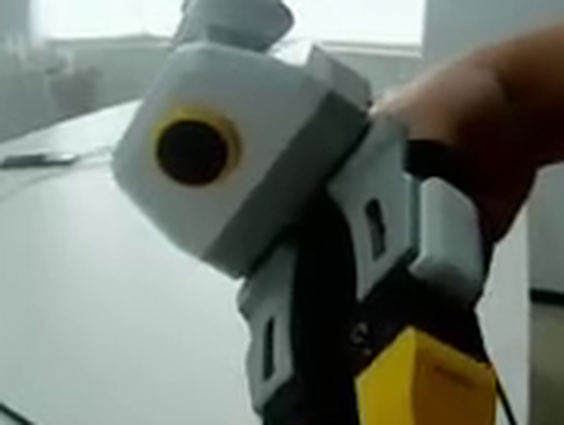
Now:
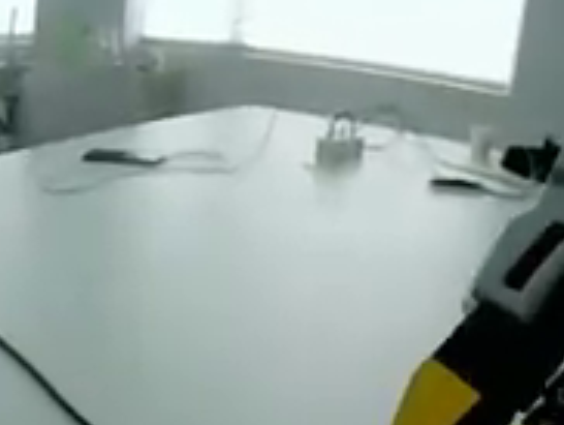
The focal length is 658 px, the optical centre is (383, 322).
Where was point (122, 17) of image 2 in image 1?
[27, 21]
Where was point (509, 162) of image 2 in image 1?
hidden
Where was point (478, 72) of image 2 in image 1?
[388, 35]
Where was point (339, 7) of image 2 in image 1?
out of view
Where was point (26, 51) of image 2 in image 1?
out of view
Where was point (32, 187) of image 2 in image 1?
out of view
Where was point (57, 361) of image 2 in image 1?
out of view
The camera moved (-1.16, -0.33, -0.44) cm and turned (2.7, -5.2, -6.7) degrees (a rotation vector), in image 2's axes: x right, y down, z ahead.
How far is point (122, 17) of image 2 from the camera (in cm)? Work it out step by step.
Match in image 1: (27, 21)
Lens distortion: too large to triangulate
Depth: about 276.3 cm
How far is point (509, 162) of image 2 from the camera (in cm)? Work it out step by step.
Match in image 1: hidden, so can't triangulate
Depth: about 164.4 cm
